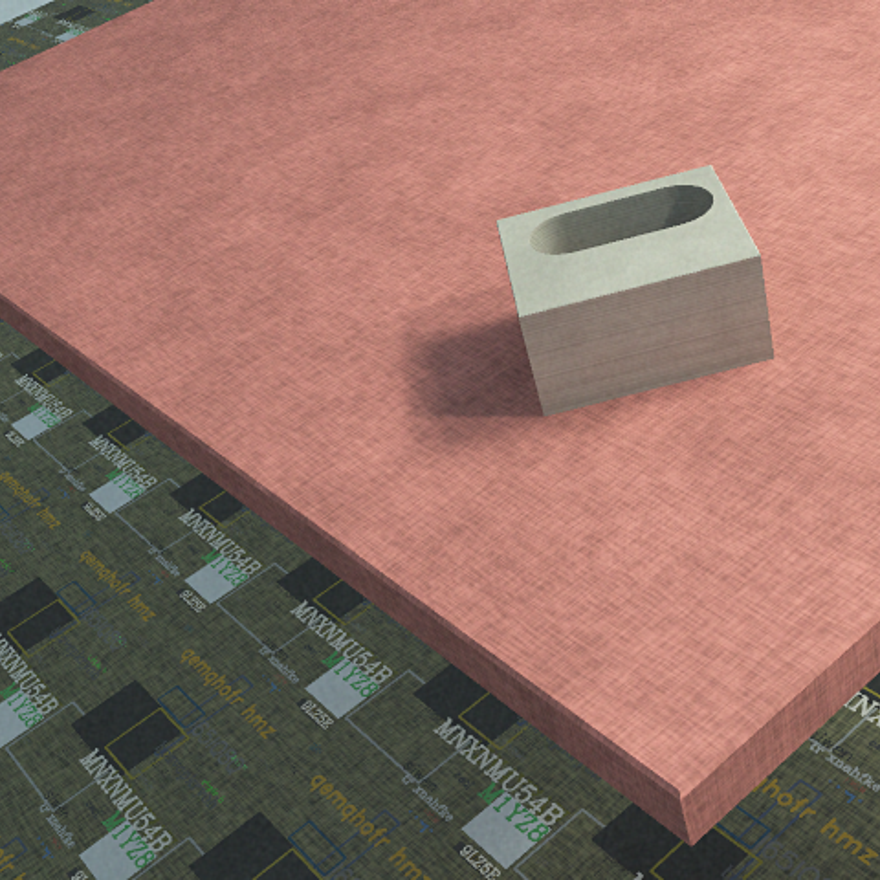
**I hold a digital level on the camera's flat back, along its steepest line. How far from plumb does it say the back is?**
35 degrees

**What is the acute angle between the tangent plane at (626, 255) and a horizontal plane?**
0 degrees

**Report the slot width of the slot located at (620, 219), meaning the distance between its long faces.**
1.6 inches

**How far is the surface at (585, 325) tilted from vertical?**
0 degrees

